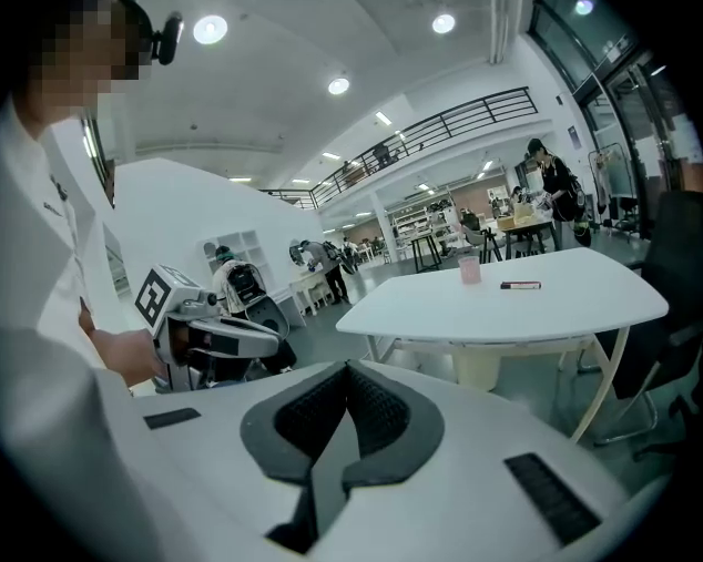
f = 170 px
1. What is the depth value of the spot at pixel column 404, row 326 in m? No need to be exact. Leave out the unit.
0.6
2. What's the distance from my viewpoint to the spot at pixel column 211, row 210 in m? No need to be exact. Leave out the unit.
2.1
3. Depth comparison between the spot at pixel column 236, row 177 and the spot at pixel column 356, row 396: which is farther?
spot at pixel column 236, row 177
